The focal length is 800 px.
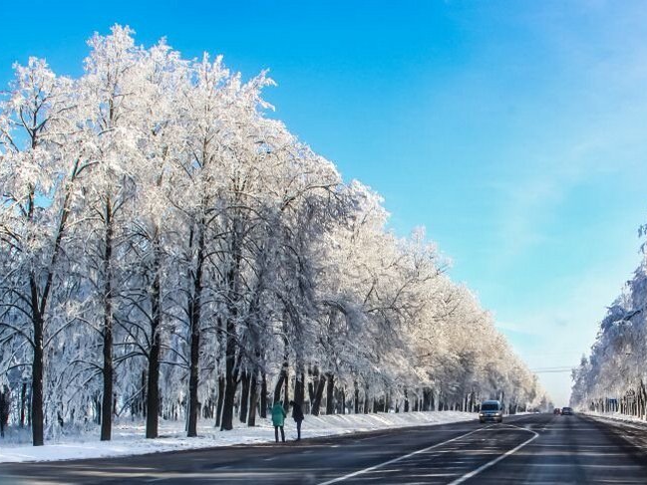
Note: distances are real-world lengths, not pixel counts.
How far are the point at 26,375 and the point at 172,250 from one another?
46.1 ft

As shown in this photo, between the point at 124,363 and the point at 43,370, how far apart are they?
881 cm

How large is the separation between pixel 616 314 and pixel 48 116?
3511cm

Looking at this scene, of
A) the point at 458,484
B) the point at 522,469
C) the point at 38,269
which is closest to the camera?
the point at 458,484

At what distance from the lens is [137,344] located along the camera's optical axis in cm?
3140

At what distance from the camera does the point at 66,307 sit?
93.9 feet

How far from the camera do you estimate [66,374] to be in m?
32.9

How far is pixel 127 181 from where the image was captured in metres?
28.5

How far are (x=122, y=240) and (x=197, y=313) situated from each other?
468cm

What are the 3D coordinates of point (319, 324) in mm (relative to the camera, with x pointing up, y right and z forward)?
(-3831, -186, 37538)

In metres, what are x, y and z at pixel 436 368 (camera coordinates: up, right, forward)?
(-12.62, 11.23, 79.66)

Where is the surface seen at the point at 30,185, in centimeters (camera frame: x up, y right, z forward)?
(192, -988, 2714)

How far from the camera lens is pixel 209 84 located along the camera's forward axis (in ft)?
114

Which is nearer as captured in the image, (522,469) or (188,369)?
(522,469)

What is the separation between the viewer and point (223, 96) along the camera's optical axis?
112 ft

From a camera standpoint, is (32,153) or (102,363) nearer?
(32,153)

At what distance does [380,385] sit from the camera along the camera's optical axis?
57760 mm

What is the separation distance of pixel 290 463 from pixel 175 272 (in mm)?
13599

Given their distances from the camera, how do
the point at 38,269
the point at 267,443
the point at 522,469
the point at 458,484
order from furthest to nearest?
the point at 267,443
the point at 38,269
the point at 522,469
the point at 458,484

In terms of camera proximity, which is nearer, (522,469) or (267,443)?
(522,469)

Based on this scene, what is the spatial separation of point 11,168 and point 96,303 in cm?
591

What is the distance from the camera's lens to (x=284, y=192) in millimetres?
34903

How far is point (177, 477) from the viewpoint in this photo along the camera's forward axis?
16686mm
